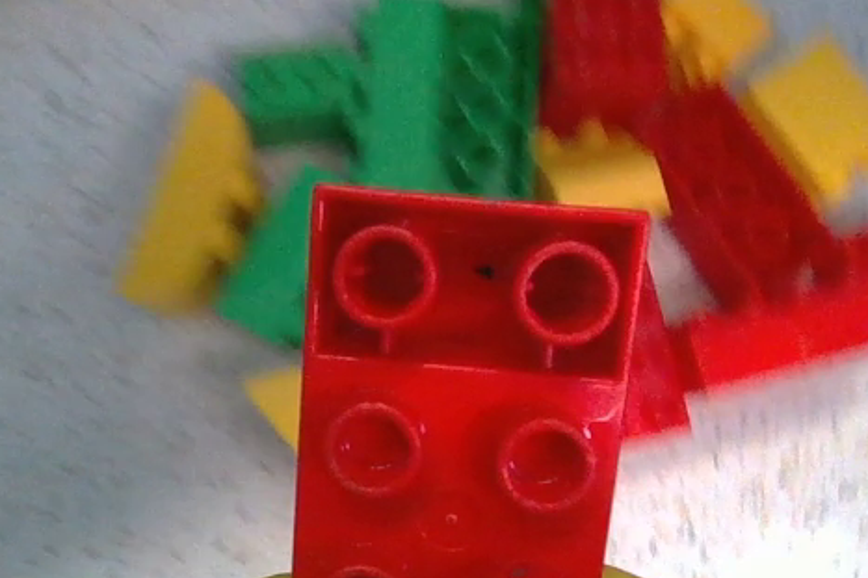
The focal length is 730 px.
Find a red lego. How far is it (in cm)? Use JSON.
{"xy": [452, 463], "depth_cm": 6.9}
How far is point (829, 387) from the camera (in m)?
0.23
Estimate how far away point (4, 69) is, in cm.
22.7
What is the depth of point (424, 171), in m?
0.20
